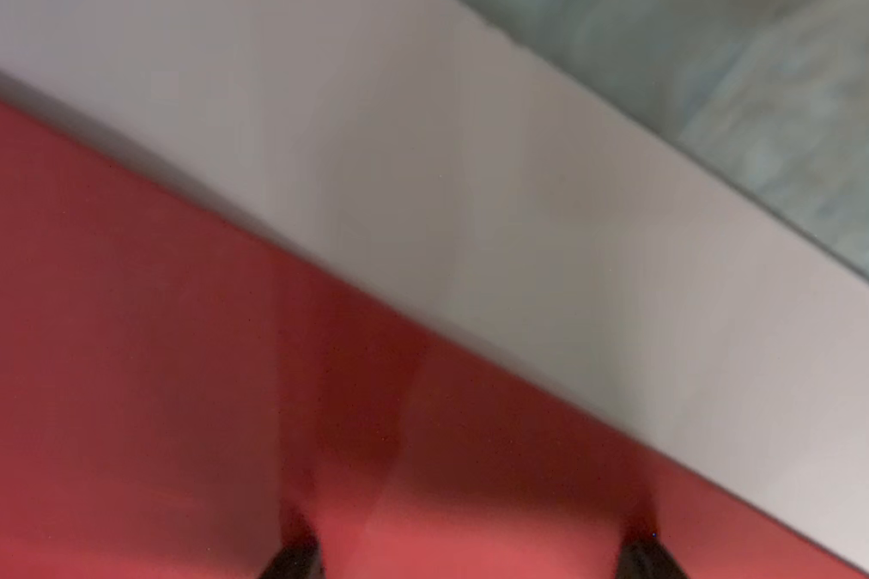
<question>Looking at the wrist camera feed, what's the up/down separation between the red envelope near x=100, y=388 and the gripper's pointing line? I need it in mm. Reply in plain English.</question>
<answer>It's 30 millimeters up.</answer>
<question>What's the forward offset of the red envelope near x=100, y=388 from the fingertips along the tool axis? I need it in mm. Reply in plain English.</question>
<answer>Something like 6 millimeters.</answer>
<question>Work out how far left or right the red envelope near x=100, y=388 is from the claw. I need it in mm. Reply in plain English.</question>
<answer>55 millimeters left to line up with the red envelope near x=100, y=388.</answer>
